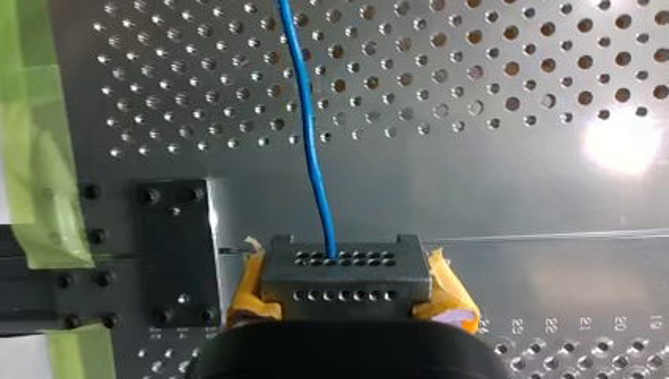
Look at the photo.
Query: Can you tell how far the black plate at (172,253) is from the camera?
Result: About 12.4 in.
Query: Let me know the depth of the spot at pixel (117,319).
Result: Close to 13.0 in.
Query: is the camera less than 6.3 in away from the spot at pixel (482,218)
Result: no
Query: I need the actual distance from the black plate at (172,253) to the spot at pixel (412,213), not the on-screen one.
Result: Roughly 6.3 in in a straight line.
Query: Given 26 in, is the spot at pixel (133,180) nearer the camera than that?
Result: yes
Query: Let me know the depth of the spot at pixel (412,213).
Result: The spot at pixel (412,213) sits about 11.6 in away.
Query: How far does the camera sit from the spot at pixel (328,144)?
Result: 11.6 in from the camera.
Query: Depth of the spot at pixel (494,221) from the viewer?
Result: The depth is 11.3 in.
